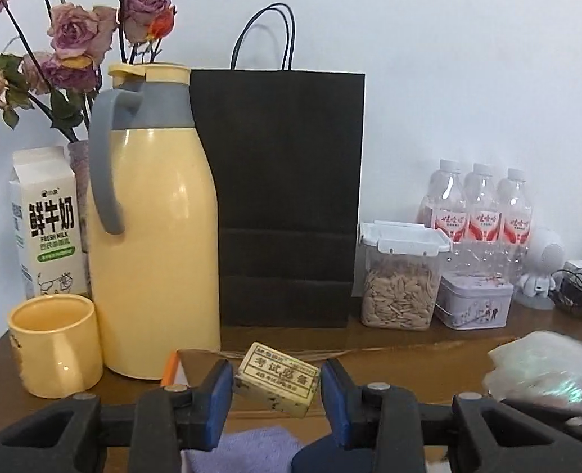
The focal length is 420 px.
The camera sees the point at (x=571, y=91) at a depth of 0.62 m.
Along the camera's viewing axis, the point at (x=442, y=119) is 0.62 m out.
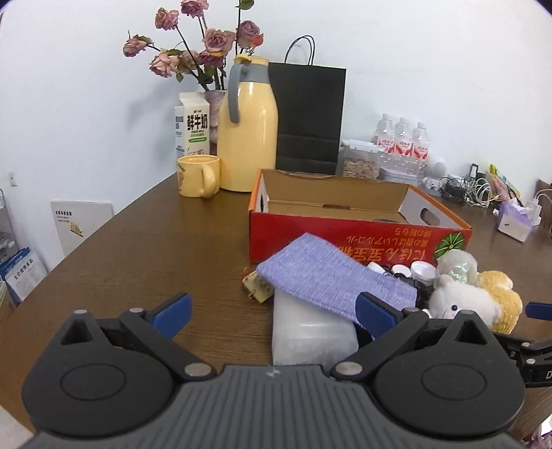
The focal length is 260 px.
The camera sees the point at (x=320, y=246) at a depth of 0.28 m.
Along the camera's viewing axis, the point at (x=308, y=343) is 0.18 m out.
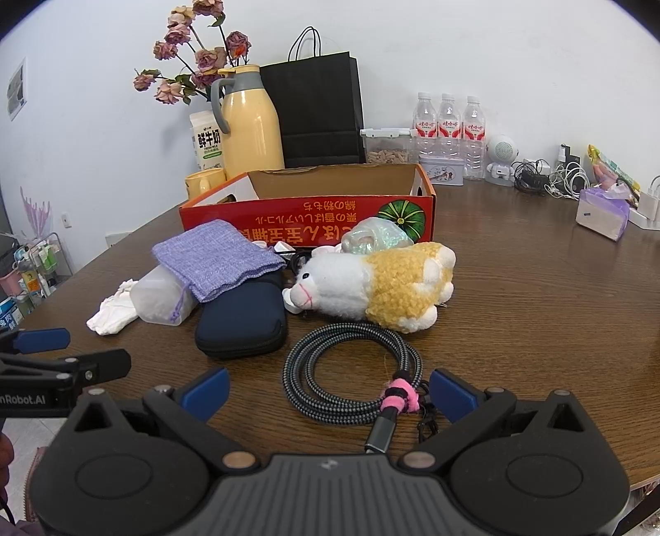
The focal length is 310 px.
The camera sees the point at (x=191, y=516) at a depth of 0.04 m.
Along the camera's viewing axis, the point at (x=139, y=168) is 0.95 m out.
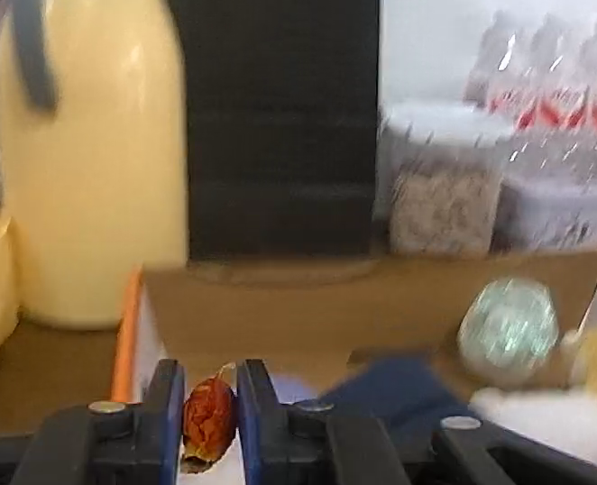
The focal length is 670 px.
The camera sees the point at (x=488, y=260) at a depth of 0.43 m.
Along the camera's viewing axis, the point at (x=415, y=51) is 0.69 m out.
